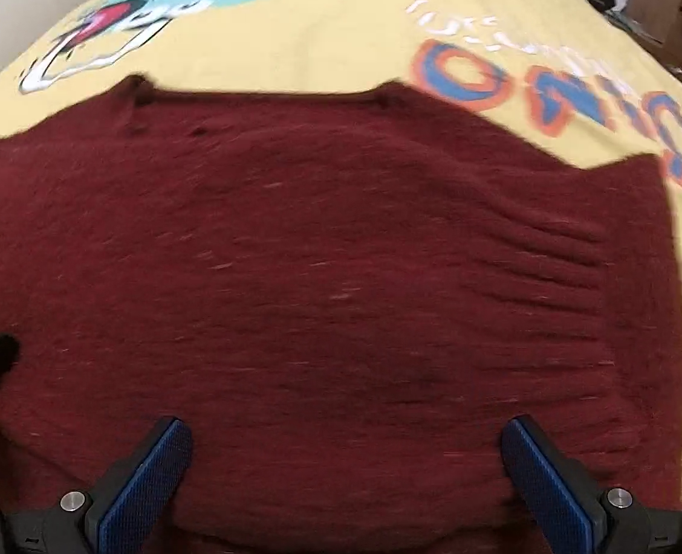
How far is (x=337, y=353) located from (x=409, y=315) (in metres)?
0.03

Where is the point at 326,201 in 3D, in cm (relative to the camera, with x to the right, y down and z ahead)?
(-0.6, -3.0, 14.5)

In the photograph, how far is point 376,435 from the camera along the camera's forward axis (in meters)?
0.11

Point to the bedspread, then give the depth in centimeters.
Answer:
[345,36], 27.8 centimeters

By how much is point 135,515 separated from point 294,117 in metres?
0.19

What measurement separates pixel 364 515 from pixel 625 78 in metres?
0.53

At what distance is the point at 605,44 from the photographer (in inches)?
15.48

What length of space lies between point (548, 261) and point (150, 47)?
0.41 meters

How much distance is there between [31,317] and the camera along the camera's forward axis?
0.13 meters

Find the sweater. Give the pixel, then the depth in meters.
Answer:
(326, 260), 0.138 meters

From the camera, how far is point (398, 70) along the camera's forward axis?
0.24m

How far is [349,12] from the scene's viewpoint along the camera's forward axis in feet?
1.06

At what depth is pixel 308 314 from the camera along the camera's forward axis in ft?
0.42

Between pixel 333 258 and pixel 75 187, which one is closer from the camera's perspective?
pixel 333 258

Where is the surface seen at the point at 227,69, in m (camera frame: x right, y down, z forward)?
(-0.088, -0.163, 0.248)

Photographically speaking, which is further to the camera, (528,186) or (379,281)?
(528,186)

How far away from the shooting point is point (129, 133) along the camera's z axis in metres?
0.19

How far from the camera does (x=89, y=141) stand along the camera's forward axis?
180mm

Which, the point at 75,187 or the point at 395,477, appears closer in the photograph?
the point at 395,477
